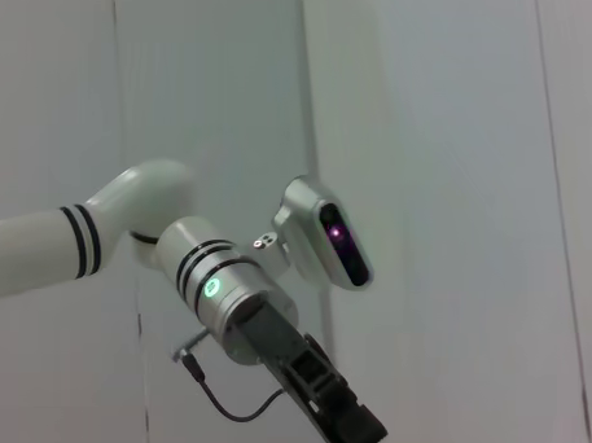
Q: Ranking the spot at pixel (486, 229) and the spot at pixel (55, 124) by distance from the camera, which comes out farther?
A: The spot at pixel (55, 124)
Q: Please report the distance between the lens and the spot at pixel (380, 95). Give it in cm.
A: 110.4 centimetres
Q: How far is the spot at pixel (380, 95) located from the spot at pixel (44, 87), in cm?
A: 66.0 centimetres
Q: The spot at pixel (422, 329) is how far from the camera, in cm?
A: 108.1 centimetres
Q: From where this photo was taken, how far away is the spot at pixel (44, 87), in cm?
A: 141.7 centimetres
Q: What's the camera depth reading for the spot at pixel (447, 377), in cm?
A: 103.7 centimetres
